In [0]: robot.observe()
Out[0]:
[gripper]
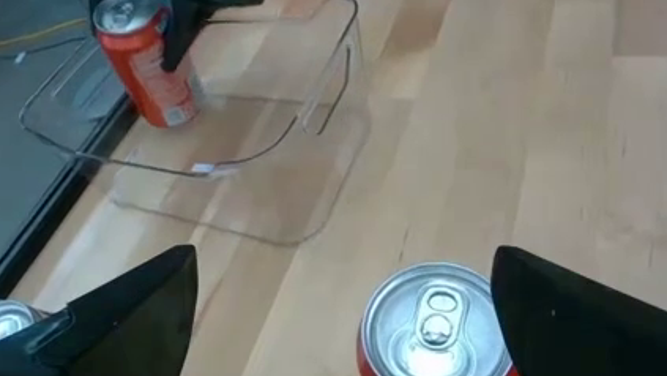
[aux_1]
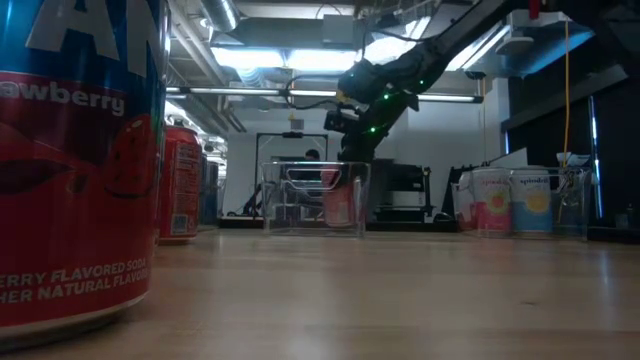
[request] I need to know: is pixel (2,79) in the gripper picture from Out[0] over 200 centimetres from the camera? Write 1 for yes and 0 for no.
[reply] 1
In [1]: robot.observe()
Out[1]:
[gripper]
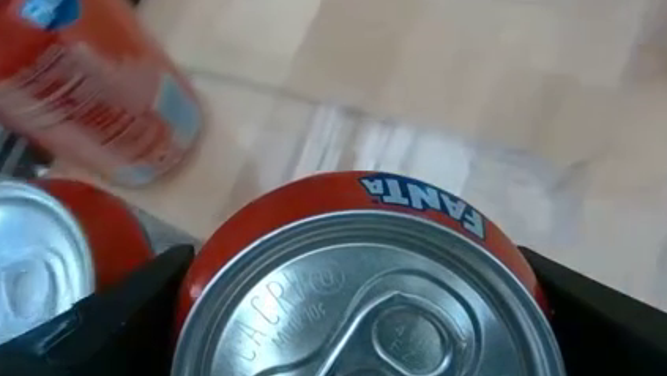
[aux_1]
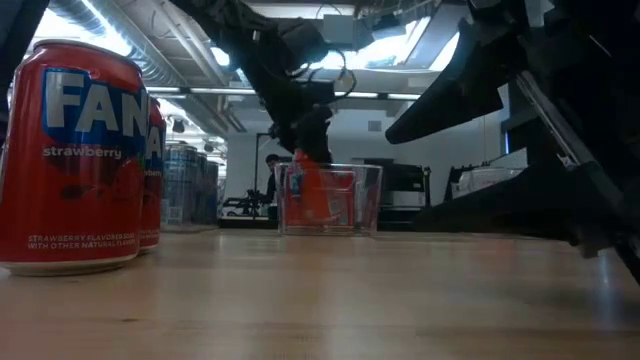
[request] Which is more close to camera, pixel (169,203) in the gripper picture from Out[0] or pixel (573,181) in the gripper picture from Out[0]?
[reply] pixel (573,181) in the gripper picture from Out[0]
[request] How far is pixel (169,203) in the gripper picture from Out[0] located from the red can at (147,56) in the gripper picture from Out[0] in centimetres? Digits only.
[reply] 12.5
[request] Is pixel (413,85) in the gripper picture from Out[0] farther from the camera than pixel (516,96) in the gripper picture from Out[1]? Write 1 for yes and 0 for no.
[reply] 1
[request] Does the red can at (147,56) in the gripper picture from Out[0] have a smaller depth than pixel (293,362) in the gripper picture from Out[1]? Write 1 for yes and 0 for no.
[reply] 0
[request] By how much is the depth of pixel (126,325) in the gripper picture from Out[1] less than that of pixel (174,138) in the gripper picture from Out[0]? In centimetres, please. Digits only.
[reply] 41.7
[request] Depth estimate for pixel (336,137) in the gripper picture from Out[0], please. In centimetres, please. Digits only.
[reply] 43.7
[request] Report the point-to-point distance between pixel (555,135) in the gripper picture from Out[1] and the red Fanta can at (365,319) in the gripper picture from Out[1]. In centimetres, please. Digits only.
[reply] 18.1
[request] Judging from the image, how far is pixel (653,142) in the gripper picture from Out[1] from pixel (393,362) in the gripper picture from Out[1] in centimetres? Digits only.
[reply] 19.6
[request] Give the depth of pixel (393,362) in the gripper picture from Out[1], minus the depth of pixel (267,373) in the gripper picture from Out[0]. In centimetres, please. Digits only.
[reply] -25.1
